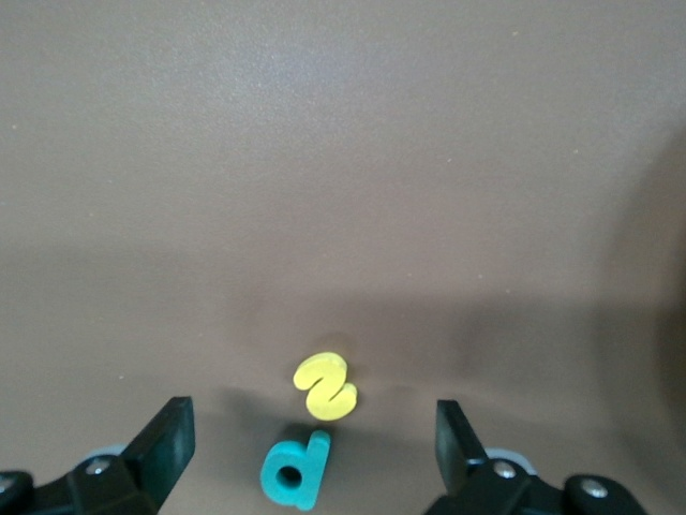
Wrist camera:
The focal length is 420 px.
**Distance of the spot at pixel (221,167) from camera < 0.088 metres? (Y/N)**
N.

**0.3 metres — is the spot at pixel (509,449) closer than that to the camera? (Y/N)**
Y.

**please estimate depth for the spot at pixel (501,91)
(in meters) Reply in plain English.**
In camera coordinates, the spot at pixel (501,91) has a depth of 0.146 metres.

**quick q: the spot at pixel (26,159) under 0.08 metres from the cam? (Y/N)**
N.

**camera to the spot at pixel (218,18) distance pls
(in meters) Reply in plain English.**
The distance between the camera and the spot at pixel (218,18) comes out to 0.153 metres.

